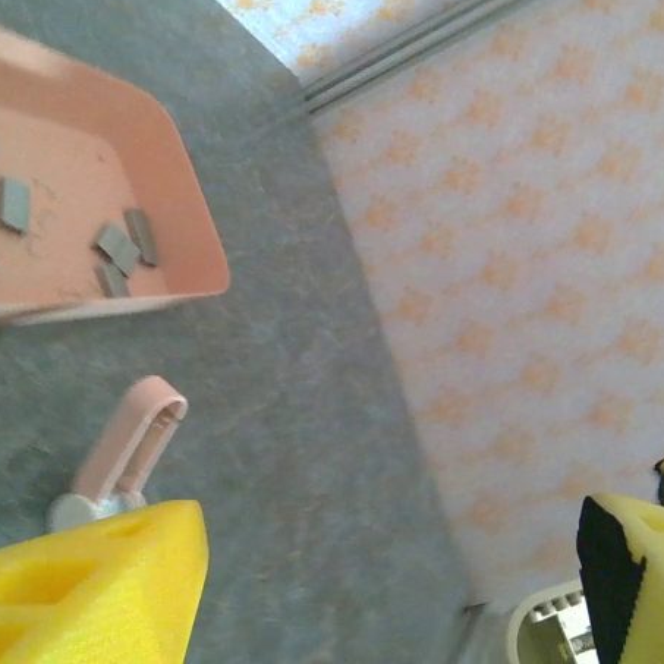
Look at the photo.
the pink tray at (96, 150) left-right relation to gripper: left
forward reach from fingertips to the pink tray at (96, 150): 0.29 m
